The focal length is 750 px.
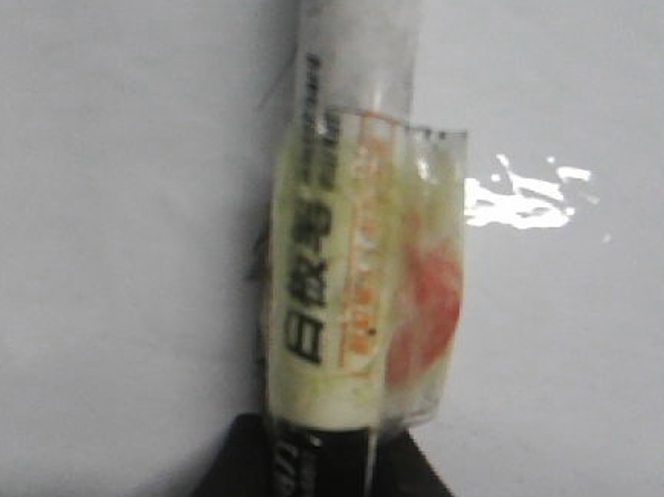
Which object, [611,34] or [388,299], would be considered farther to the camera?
[611,34]

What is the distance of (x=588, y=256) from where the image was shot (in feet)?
0.407

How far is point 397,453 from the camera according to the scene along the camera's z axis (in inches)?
3.92

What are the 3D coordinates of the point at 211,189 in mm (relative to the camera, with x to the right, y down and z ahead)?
(-19, -9, 118)

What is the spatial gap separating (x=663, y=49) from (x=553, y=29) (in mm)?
18

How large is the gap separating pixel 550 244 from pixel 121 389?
0.241 ft

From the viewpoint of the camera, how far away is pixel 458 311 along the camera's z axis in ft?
0.372

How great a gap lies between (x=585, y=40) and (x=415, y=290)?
0.161 feet

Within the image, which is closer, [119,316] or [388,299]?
[388,299]

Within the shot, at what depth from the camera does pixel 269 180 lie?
11.9 cm

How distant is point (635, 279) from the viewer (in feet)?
0.411

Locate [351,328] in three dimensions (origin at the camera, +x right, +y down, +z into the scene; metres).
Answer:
(0.003, 0.010, 0.095)

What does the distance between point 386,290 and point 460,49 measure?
4.4cm

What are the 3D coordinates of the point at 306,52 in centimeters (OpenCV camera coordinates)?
(-0.3, -2.4, 9.4)

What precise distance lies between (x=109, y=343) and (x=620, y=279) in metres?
0.084

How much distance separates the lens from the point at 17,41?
4.43 inches

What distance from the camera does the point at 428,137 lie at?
4.14 inches

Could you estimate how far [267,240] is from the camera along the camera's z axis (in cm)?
11.9

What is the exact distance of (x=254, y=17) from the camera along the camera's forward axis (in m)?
0.115

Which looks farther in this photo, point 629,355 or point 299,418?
point 629,355
